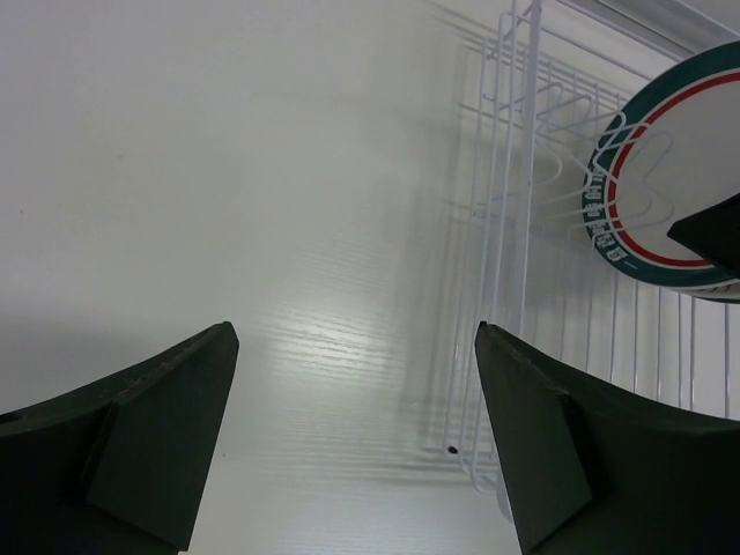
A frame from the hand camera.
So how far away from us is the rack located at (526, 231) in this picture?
About 41.6 cm

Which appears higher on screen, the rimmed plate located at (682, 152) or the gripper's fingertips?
The rimmed plate located at (682, 152)

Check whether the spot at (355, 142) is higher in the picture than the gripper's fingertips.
Yes

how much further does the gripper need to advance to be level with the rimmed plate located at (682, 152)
About 21.6 cm

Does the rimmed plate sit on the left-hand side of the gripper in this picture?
No

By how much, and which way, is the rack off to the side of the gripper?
14.8 cm right

